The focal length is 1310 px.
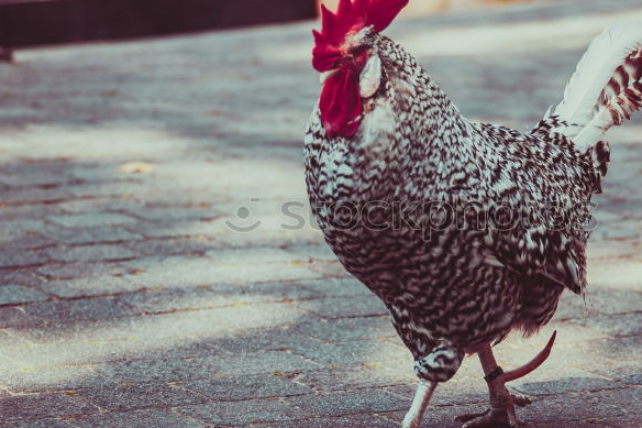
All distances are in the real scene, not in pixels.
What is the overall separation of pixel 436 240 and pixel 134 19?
819 cm

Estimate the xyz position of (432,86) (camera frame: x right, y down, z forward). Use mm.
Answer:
(320, -366, 3742)

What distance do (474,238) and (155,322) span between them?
71.5 inches

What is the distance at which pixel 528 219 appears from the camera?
3.82 metres

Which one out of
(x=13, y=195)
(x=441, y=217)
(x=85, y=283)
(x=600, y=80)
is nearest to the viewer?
(x=441, y=217)

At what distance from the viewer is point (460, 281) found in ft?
12.0

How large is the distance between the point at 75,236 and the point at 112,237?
175 millimetres

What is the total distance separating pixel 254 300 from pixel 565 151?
1602mm

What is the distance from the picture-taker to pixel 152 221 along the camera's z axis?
21.0ft

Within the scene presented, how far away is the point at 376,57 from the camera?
358 centimetres

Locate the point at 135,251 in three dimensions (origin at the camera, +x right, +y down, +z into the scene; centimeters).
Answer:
(-83, 17, 594)

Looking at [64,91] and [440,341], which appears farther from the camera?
[64,91]

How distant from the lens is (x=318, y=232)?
6305 mm

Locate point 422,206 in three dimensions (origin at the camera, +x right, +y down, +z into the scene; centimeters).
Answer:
(28, -2, 360)

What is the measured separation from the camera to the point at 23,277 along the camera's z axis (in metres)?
5.61

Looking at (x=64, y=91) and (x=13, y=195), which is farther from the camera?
(x=64, y=91)

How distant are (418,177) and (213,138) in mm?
4359

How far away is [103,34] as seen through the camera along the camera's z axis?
11.4 metres

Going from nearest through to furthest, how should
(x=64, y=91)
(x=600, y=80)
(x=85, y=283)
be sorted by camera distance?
(x=600, y=80), (x=85, y=283), (x=64, y=91)

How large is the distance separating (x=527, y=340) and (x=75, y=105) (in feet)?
15.3

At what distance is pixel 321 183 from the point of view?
11.8 ft

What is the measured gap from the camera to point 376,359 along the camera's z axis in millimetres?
4726
